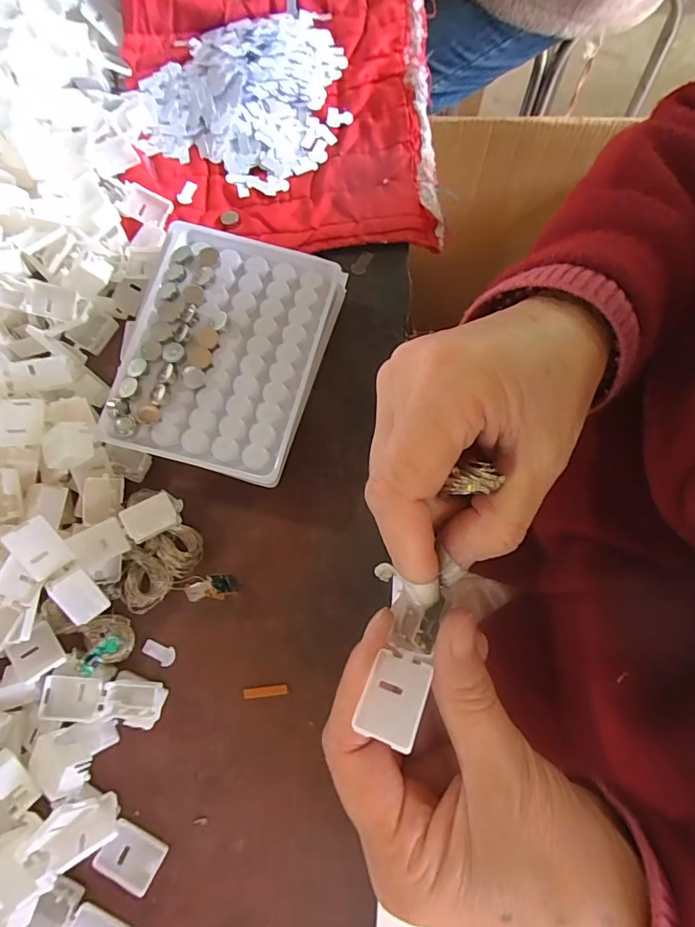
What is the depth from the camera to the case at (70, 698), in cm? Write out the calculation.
Edges: (40, 699), (103, 699)
Physical size across the view ≈ 3.1 cm
Size in the image = 103 - 40 = 63 px
Focal length ≈ 470 px
Distance = focal length × physical size / size in the image = 470 × 3.1 / 63 = 23.1 cm
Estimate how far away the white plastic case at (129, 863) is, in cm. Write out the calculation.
Edges: (100, 848), (152, 881)
Physical size across the view ≈ 2.8 cm
Size in the image = √((152 - 100)² + (881 - 848)²) = 62 px
Distance = focal length × physical size / size in the image = 470 × 2.8 / 62 = 21.2 cm
